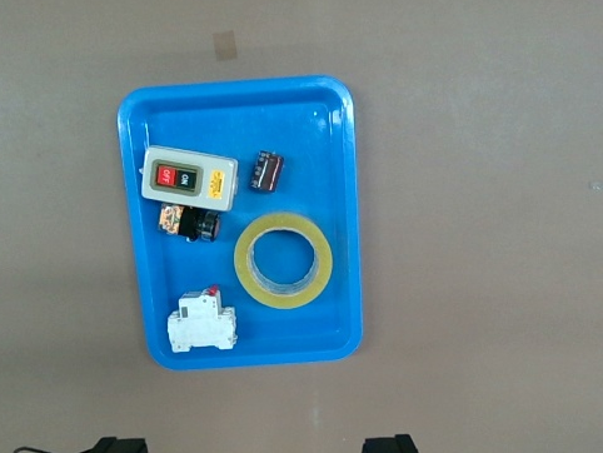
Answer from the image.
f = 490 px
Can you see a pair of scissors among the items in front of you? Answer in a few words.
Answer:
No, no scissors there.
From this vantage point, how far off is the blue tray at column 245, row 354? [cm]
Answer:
60.0 centimetres
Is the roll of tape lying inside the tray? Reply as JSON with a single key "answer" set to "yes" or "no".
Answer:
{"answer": "yes"}
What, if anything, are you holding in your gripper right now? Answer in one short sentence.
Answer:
I'm not holding anything.
